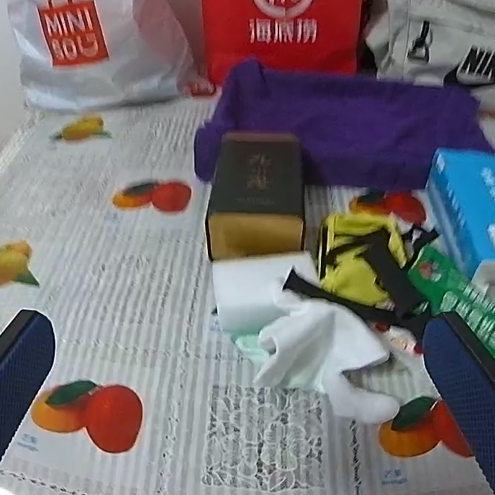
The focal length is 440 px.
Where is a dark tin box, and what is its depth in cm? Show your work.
Position in the image: (256, 196)
Opposite edges: (209, 198), (304, 196)
Size in the image = sqrt((304 - 209)**2 + (198 - 196)**2) = 95 px
Real size ~ 7.8 cm
Distance from the camera = focal length * real size / size in the image = 440 * 7.8 / 95 = 36.1 cm
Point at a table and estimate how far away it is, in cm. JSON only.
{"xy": [117, 257], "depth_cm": 39.2}
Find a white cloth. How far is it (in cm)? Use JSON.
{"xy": [319, 347], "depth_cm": 26.2}
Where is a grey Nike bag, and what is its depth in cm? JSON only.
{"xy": [470, 49], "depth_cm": 55.9}
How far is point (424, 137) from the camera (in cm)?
53.2
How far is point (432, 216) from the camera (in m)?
0.429
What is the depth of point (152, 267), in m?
0.385
